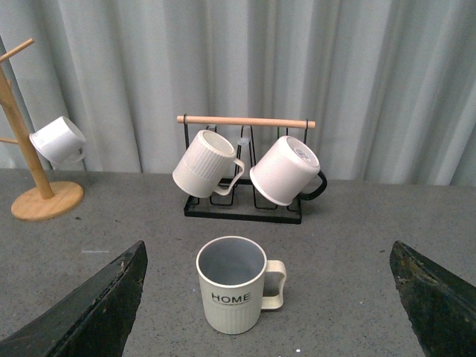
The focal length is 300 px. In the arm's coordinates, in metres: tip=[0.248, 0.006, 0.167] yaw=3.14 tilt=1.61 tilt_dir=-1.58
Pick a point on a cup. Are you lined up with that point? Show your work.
Cup: at (233, 264)
Going straight down, the gripper lands: below the image
Error right in the image ≈ -0.021 m
Error up in the image ≈ 0.230 m
Image right, in the arm's axes = (cos(yaw), sin(yaw)) = (cos(3.14), sin(3.14)) = (-1.000, 0.002)
Image up, in the arm's axes = (-sin(yaw), cos(yaw)) = (-0.002, -1.000)
Move = error right × image right + error up × image up = -0.021 × (-1.000, 0.002) + 0.230 × (-0.002, -1.000) = (0.021, -0.230) m
Target = tip + move = (0.248, 0.006) + (0.021, -0.230) = (0.269, -0.224) m
Distance to move = √(0.021² + (-0.230)²) = 0.231 m
Lined up (within 0.02 m)? 0.231 ≥ 0.02, so no
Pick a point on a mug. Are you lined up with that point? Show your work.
Mug: at (290, 165)
Going straight down, the gripper lands: below the image
Error right in the image ≈ 0.069 m
Error up in the image ≈ 0.347 m
Image right, in the arm's axes = (cos(yaw), sin(yaw)) = (cos(3.14), sin(3.14)) = (-1.000, 0.002)
Image up, in the arm's axes = (-sin(yaw), cos(yaw)) = (-0.002, -1.000)
Move = error right × image right + error up × image up = 0.069 × (-1.000, 0.002) + 0.347 × (-0.002, -1.000) = (-0.070, -0.347) m
Target = tip + move = (0.248, 0.006) + (-0.070, -0.347) = (0.178, -0.341) m
Distance to move = √((-0.070)² + (-0.347)²) = 0.354 m
Lined up (within 0.02 m)? 0.354 ≥ 0.02, so no
